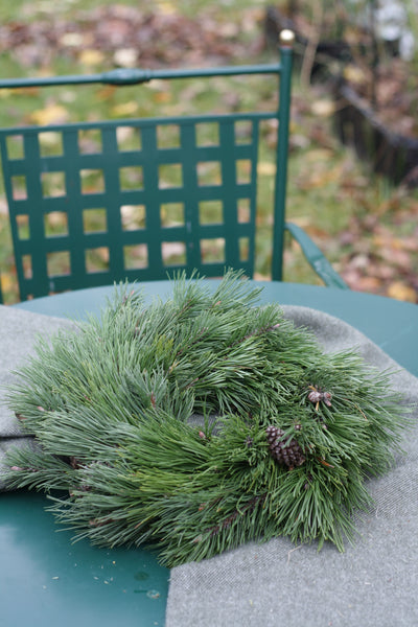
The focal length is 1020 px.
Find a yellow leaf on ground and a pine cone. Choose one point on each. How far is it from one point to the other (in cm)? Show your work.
Yellow leaf on ground: at (49, 115), depth ≈ 291.0 cm
Pine cone: at (284, 448), depth ≈ 106.9 cm
Offset across the image ≈ 88.5 cm
Depth offset = 291.0 - 106.9 = 184.1 cm
Straight-line distance = sqrt(offset across the image^2 + depth offset^2) = sqrt(88.5^2 + 184.1^2) = 204.3 cm
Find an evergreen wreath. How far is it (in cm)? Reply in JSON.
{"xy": [203, 425], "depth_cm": 113.5}
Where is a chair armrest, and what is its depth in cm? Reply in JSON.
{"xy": [316, 258], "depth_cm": 161.9}
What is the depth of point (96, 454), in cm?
108.7
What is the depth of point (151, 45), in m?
3.49
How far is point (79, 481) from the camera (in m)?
1.10
